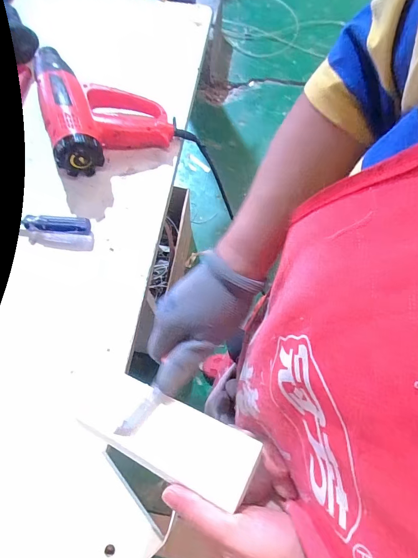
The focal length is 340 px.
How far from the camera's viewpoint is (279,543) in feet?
0.67

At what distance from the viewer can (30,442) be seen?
1.296ft

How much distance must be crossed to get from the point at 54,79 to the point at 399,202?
1.824ft

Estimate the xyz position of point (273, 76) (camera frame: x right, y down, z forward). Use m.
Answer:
(0.358, -1.116, 1.856)

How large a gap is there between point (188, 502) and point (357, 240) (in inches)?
7.69

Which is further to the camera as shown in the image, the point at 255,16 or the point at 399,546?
the point at 255,16

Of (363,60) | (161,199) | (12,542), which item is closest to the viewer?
(363,60)

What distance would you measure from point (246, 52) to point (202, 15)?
1426 millimetres

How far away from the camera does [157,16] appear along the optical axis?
72.8 cm

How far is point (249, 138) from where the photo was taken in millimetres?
1670

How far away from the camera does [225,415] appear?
335 mm

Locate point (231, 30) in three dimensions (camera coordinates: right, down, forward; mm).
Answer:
(127, -1390, 1883)

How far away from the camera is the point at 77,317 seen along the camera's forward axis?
0.46m

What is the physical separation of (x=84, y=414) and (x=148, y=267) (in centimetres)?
20.6

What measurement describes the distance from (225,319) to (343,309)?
0.12m

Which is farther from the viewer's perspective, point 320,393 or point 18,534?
point 18,534

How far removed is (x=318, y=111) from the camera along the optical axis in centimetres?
26.0

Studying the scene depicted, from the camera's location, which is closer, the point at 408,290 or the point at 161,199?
the point at 408,290

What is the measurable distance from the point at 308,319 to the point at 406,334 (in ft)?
0.17

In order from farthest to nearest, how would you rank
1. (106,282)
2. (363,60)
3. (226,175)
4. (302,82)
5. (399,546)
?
(302,82)
(226,175)
(106,282)
(363,60)
(399,546)

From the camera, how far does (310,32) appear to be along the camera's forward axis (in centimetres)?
205.3

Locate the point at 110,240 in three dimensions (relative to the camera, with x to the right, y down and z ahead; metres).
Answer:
(-0.147, -0.056, 0.499)

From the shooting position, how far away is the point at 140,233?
50.1 cm
